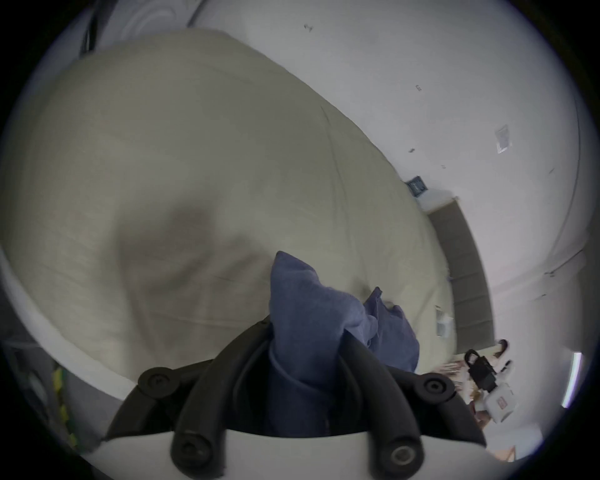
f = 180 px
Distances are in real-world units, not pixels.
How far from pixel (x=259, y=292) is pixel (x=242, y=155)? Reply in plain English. The distance of pixel (x=242, y=155) from pixel (x=259, y=292) is about 19.6 cm.
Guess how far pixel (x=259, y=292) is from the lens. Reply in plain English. The camera's distance to pixel (x=259, y=292) comes out to 18.4 cm.
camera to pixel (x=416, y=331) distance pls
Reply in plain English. The camera's distance to pixel (x=416, y=331) comes out to 40.0 cm.
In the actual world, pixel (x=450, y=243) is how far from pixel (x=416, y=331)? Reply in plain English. The 3D distance between pixel (x=450, y=243) and pixel (x=416, y=331) comes to 99.8 cm.
